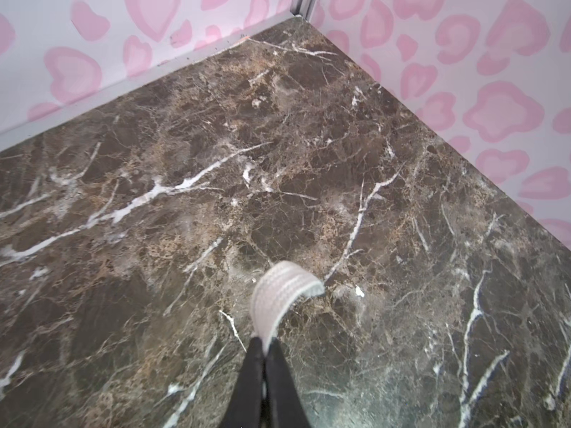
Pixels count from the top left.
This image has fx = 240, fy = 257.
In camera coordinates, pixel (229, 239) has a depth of 24.4cm.
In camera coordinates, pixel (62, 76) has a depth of 24.2cm.
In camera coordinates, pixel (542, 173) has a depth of 41.6cm.
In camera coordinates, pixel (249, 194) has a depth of 27.0cm.
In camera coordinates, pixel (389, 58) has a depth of 44.8cm.
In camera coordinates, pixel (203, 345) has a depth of 20.3cm.
